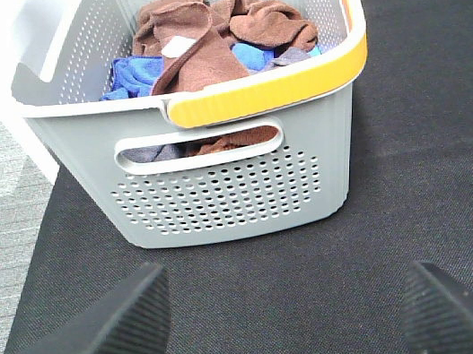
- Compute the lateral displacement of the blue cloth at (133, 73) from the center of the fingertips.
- 161mm left
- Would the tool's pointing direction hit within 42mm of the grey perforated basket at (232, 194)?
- No
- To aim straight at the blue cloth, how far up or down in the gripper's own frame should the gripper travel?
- 6mm up
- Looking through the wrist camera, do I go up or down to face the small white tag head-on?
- Up
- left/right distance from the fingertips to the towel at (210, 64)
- 70mm left
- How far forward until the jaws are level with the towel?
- Roughly 358mm
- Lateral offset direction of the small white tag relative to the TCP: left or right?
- Left
